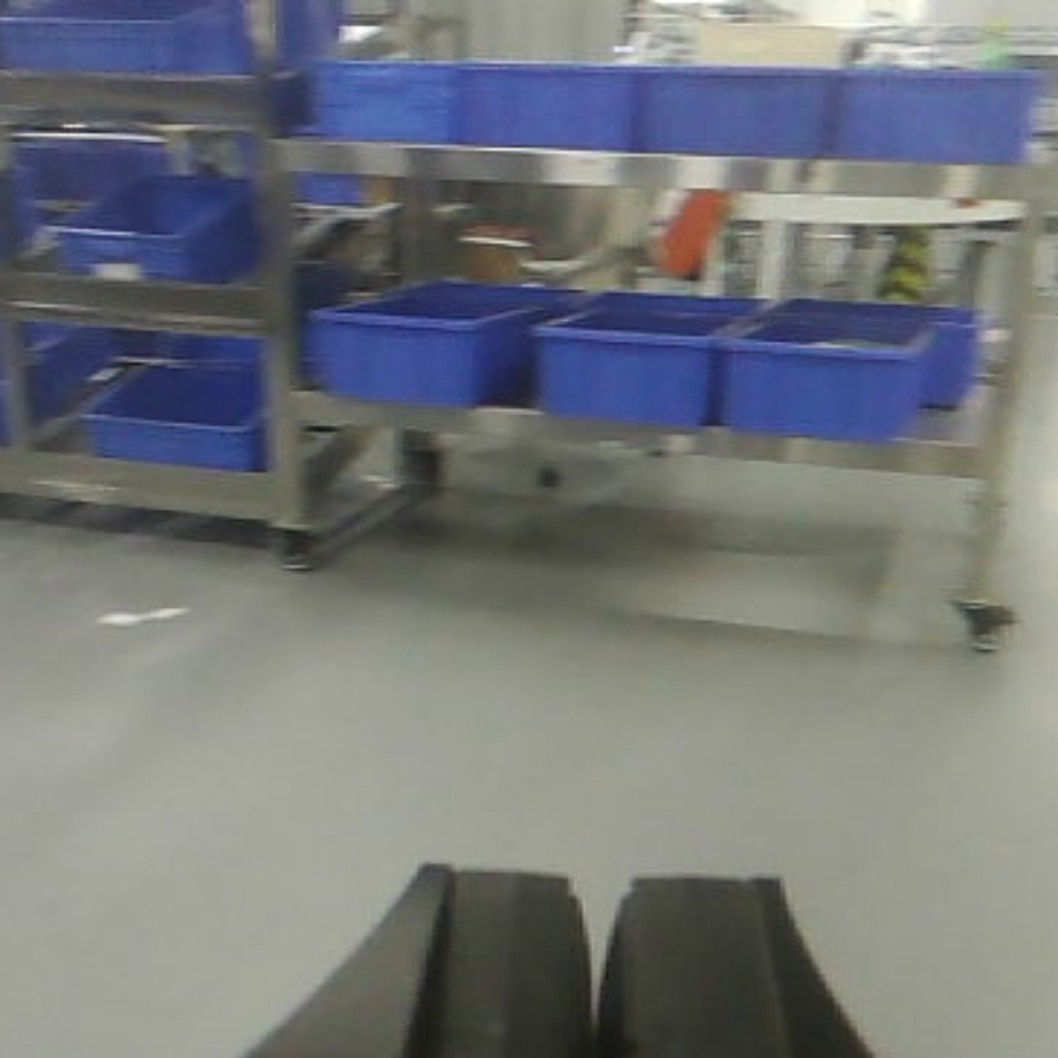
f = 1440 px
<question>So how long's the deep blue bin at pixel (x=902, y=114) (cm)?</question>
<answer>roughly 31.3cm</answer>
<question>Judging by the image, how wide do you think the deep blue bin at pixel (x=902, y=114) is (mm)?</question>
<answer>roughly 145mm</answer>
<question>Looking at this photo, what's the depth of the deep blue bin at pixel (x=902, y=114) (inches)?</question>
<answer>roughly 96.6in</answer>
